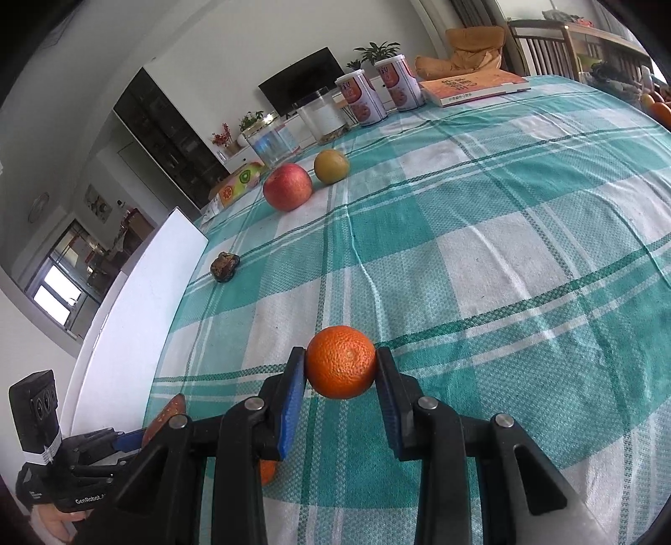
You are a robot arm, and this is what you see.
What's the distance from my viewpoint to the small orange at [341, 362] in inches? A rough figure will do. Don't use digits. Four inches.
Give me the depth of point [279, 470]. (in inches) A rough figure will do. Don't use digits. Five inches.
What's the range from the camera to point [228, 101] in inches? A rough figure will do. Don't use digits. Eighty-seven inches.
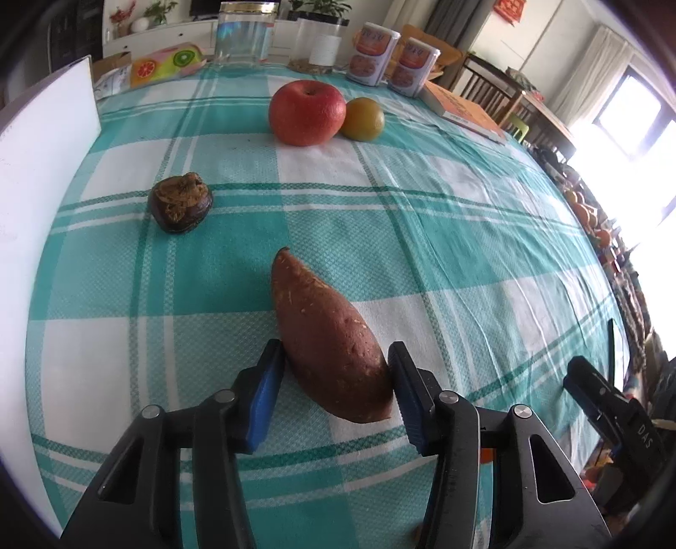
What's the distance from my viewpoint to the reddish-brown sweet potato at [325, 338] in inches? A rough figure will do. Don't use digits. Four inches.
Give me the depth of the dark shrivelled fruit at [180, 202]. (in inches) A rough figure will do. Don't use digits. Five inches.
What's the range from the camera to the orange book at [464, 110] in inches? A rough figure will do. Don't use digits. Sixteen inches.
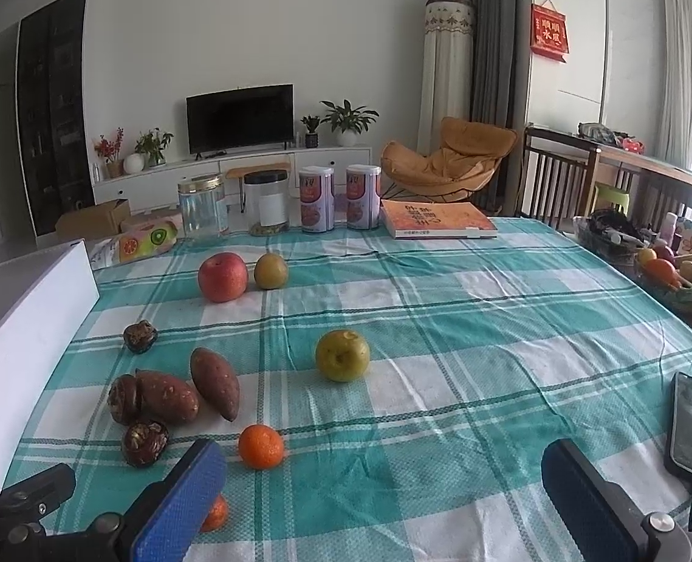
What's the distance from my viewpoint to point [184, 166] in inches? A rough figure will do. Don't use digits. One hundred six inches.
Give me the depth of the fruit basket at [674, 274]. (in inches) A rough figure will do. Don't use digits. Twenty-two inches.
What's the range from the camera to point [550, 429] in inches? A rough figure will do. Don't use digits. Ten inches.
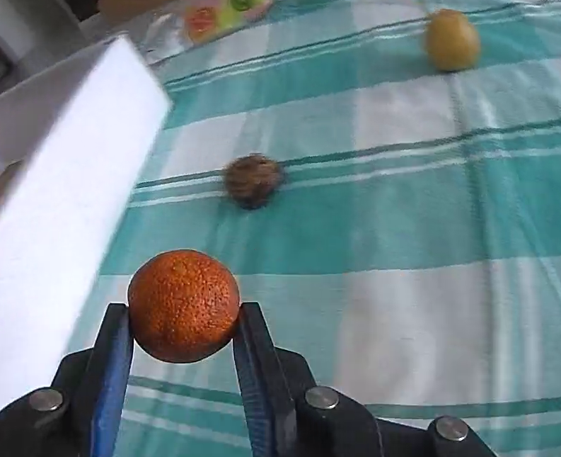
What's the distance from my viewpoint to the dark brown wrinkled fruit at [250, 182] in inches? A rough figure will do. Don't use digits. Twelve inches.
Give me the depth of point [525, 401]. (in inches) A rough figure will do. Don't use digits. Seven inches.
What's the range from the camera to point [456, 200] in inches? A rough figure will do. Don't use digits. Ten inches.
